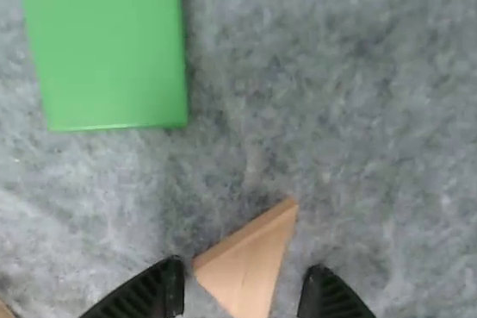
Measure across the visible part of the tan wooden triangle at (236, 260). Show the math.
Real span ≈ 2.2 cm
Opposite edges: (206, 251), (278, 272)
Apparent span = sqrt((278 - 206)^2 + (272 - 251)^2) = 75 px
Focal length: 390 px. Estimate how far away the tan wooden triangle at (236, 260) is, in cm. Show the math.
Distance = focal length * real span / apparent span = 390 * 2.2 / 75 = 11.4 cm
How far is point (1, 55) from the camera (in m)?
0.101
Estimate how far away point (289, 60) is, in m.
0.098
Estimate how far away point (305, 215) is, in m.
0.113
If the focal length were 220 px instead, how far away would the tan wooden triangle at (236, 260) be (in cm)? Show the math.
Distance = focal length * real span / apparent span = 220 * 2.2 / 75 = 6.5 cm
